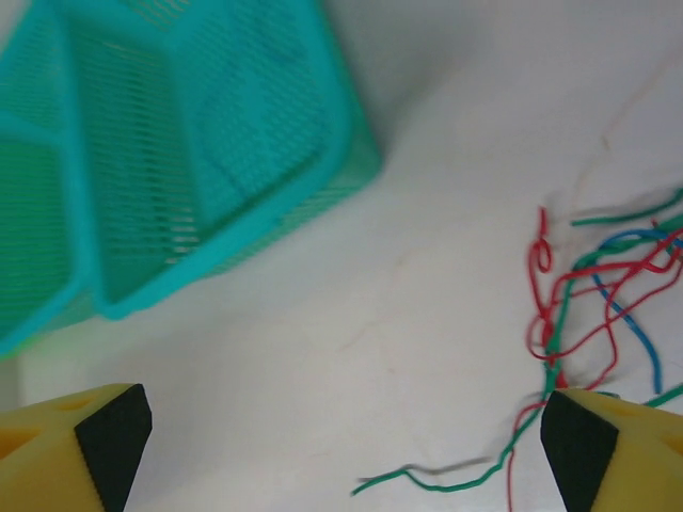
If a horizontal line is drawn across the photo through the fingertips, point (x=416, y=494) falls below it.
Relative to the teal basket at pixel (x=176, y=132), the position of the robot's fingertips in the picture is lower.
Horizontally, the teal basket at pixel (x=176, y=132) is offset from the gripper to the left.
